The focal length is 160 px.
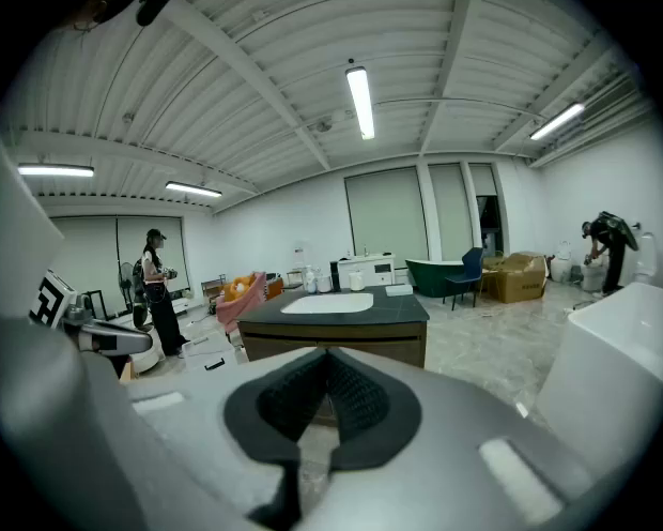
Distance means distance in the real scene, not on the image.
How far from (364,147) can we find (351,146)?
0.271m

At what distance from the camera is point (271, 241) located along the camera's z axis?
3.799m

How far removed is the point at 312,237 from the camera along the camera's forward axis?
11.597 ft

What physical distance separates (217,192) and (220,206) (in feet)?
5.468

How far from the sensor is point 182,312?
3.120 metres

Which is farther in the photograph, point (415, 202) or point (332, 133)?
point (415, 202)

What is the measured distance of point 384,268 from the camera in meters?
2.755

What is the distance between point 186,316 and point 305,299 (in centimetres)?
411.6

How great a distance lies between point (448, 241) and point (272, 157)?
3855mm

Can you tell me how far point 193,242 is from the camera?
142.49 inches

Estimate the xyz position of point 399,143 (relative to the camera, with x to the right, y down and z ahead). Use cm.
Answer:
(134.3, -239.4, 262.8)

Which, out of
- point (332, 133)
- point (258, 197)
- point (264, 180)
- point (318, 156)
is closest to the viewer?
point (332, 133)

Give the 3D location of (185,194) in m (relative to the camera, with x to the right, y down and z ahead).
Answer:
(-3.575, -1.770, 2.963)

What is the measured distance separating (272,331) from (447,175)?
162.15 inches

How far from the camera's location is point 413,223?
10.220ft

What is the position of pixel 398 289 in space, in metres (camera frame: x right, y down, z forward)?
(0.314, 0.112, 0.723)

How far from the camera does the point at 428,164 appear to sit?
281.7 centimetres

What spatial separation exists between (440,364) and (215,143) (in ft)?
12.475

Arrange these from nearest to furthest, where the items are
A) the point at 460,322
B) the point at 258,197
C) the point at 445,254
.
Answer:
the point at 460,322, the point at 445,254, the point at 258,197

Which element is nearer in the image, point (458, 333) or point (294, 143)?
point (458, 333)

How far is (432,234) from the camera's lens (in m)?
2.928

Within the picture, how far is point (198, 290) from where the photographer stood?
3.678m

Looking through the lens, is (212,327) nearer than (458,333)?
No
